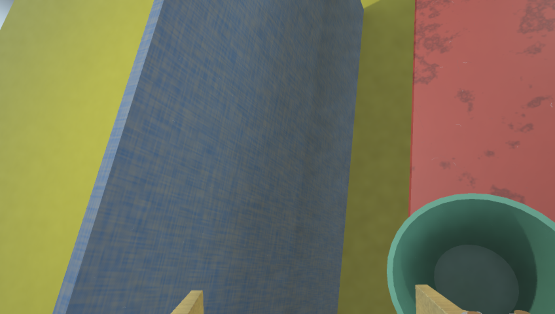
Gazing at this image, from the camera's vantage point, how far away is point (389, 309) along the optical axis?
0.830 m

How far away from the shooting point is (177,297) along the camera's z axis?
394 millimetres

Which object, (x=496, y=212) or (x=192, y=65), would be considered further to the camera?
(x=192, y=65)

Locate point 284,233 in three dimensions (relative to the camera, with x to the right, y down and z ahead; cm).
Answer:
(1.4, 15.2, 63.2)

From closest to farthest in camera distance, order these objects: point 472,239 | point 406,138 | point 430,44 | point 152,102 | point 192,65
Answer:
point 472,239 → point 430,44 → point 152,102 → point 192,65 → point 406,138

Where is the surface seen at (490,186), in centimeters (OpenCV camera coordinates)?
(17.2, 2.4, 25.8)

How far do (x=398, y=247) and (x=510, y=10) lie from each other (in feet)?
0.868

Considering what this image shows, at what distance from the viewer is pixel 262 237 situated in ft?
1.845

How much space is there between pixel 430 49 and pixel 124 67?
76.56 inches

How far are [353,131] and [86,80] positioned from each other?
186.5 cm

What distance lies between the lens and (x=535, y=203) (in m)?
0.241

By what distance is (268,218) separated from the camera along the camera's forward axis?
0.582m

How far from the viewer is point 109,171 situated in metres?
0.322

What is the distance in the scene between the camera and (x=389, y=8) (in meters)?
1.134

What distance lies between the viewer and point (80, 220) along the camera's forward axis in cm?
160.6

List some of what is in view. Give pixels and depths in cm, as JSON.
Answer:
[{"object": "cup", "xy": [475, 256], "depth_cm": 24.5}]

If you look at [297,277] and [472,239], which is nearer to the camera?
[472,239]

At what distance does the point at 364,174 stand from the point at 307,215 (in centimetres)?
33.1
